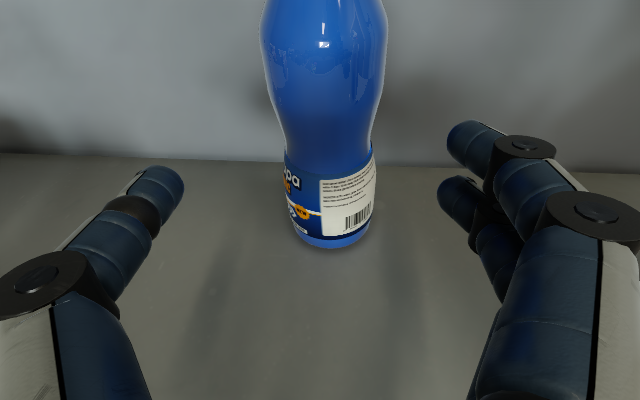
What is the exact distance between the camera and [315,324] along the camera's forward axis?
210 mm

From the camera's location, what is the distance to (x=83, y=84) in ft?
0.954

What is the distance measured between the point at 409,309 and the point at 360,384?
0.057m

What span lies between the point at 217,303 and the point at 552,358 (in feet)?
0.702

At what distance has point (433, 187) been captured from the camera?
290 mm

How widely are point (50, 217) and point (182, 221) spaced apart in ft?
0.405

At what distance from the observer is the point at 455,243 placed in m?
0.247

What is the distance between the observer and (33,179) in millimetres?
328

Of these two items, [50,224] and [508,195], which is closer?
[508,195]

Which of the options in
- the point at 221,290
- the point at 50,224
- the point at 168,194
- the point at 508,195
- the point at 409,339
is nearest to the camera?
the point at 508,195

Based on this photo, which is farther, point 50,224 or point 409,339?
point 50,224

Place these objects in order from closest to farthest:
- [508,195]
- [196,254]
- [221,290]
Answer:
1. [508,195]
2. [221,290]
3. [196,254]

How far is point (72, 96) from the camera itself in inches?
11.88

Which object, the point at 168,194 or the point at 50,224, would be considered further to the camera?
the point at 50,224

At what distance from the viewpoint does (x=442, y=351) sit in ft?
0.637

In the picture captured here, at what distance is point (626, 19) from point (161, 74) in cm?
33.8

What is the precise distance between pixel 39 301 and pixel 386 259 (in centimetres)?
20.5

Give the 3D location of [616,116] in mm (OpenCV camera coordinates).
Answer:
(234, -66, 255)

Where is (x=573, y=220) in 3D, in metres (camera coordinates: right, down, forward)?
(0.051, 0.004, 0.065)

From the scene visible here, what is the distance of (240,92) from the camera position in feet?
0.914

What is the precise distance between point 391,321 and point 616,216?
0.163 metres

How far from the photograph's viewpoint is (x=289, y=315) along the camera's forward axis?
0.215 meters

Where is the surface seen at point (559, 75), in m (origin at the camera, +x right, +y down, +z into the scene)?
(0.176, -0.091, 0.238)
